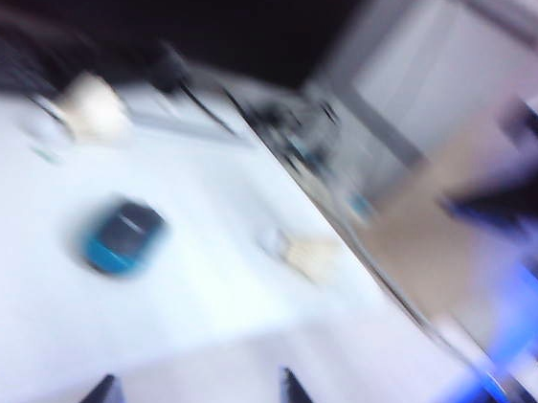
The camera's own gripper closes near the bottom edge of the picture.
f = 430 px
Centering the tool tip on the mouse at pixel (123, 236) calls for a sideways translation of 88 mm to the left.
In the pointing direction, the distance still to close between the jaws and the mouse at pixel (123, 236) is 228 mm.
